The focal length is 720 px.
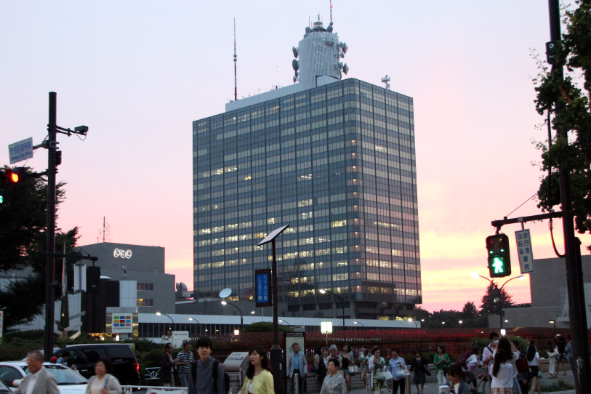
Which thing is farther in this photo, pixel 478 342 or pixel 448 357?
pixel 478 342

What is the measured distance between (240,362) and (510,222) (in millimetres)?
13793

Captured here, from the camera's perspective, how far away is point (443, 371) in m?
24.4

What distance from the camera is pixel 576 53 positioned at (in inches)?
582

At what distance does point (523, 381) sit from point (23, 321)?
4940 cm

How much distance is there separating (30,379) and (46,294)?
767cm

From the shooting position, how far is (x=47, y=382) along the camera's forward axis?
30.7 feet

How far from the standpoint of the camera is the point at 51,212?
54.8ft

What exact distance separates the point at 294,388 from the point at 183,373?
391 centimetres

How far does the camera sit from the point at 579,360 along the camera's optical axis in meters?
12.7

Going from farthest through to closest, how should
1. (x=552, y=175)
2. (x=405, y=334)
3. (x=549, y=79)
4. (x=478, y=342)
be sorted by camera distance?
(x=405, y=334), (x=478, y=342), (x=552, y=175), (x=549, y=79)

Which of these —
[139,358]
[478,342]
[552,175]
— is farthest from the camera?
[478,342]

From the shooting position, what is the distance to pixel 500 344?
13049 mm

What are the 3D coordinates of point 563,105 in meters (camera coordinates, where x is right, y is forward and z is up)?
(5.37, 14.56, 1.85)

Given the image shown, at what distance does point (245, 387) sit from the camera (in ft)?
31.8

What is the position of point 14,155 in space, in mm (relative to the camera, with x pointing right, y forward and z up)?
(-6976, 17676, 1036)

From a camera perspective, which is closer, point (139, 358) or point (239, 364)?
point (239, 364)

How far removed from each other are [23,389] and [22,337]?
42.7 meters

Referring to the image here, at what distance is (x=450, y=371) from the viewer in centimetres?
1083

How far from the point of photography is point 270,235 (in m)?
25.7

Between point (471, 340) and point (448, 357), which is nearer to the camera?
point (448, 357)

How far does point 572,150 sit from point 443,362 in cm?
1186

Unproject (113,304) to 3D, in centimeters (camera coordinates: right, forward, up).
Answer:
(-2002, 7900, -1189)
